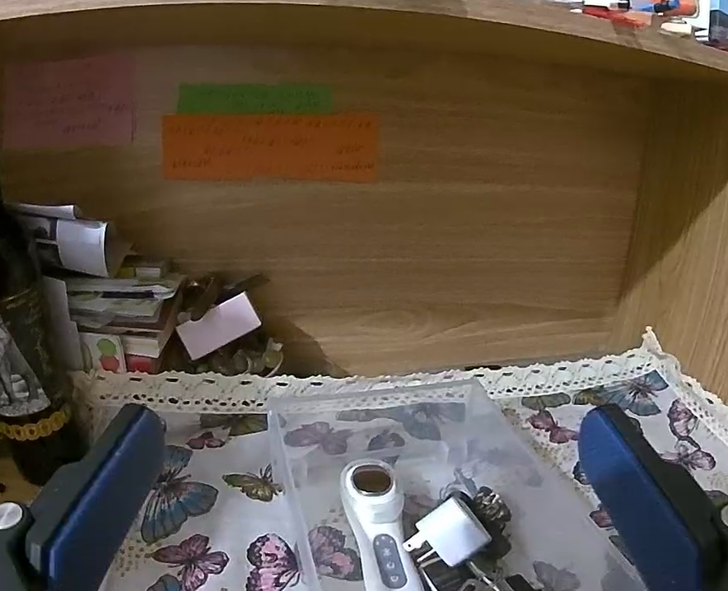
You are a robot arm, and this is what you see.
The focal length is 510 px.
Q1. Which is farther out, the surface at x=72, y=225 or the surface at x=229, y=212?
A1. The surface at x=229, y=212 is further.

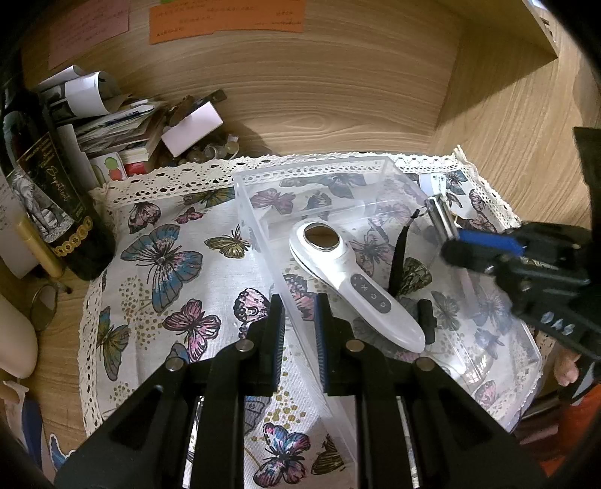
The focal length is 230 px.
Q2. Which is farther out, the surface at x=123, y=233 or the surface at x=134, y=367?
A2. The surface at x=123, y=233 is further.

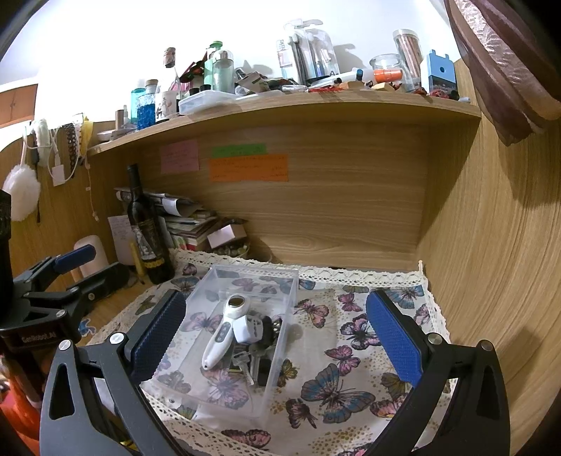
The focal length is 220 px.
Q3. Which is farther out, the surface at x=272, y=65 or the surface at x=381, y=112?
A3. The surface at x=272, y=65 is further.

